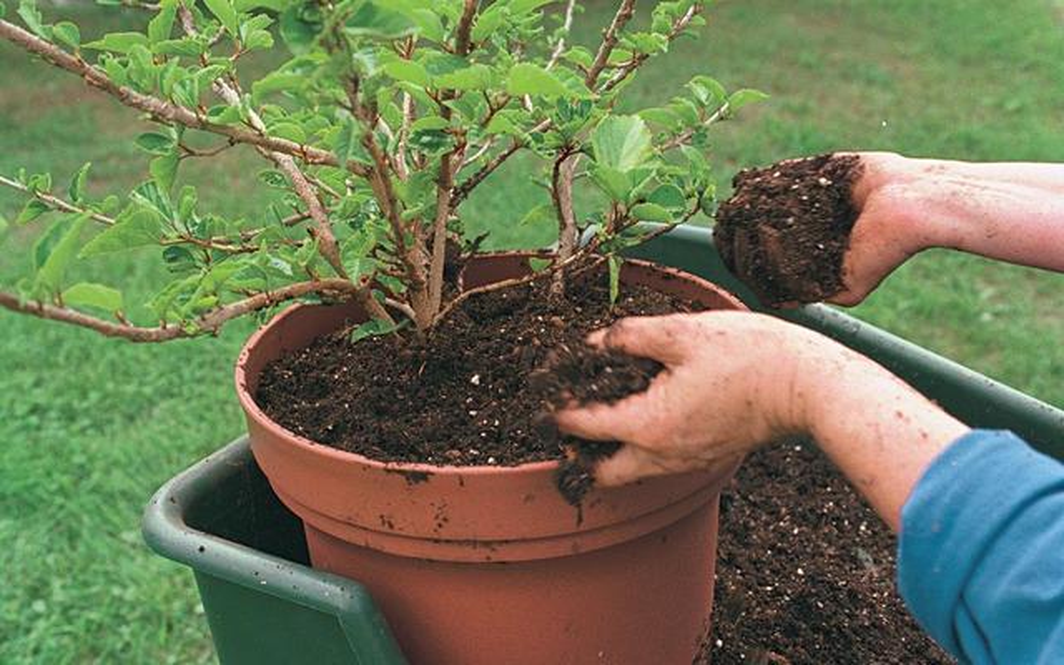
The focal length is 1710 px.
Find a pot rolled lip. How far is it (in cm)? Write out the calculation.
Position in the image: (419, 466)
Opposite edges: (265, 426), (743, 306)
Size in the image = sqrt((743 - 265)**2 + (426 - 306)**2) = 493 px
Actual size ~ 28.0 cm
Distance from the camera = focal length * actual size / size in the image = 1710 * 28.0 / 493 = 97.1 cm
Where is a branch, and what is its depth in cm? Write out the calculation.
Position in the image: (441, 221)
Opposite edges: (431, 313), (459, 137)
Size in the image = sqrt((459 - 431)**2 + (313 - 137)**2) = 178 px
Actual size ~ 10.5 cm
Distance from the camera = focal length * actual size / size in the image = 1710 * 10.5 / 178 = 100.9 cm
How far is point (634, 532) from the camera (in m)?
0.93
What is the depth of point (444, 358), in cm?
101.1
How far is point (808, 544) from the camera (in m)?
1.24
